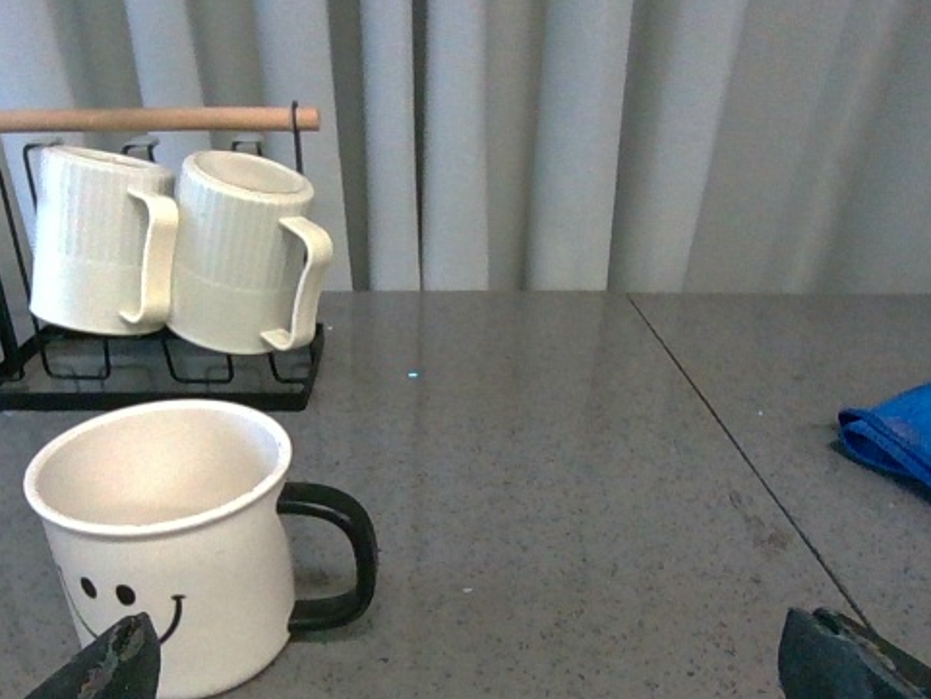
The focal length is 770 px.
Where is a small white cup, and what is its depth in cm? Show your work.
Position in the image: (105, 215)
Endpoints: (99, 334), (110, 154)
Size in the image = √((110 - 99)² + (334 - 154)²) = 180 px
True size ≈ 10.3 cm
Depth = focal length · true size / size in the image = 770 · 10.3 / 180 = 44.1 cm
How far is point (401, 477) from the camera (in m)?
0.436
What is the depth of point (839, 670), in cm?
8.7
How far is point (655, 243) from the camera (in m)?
0.719
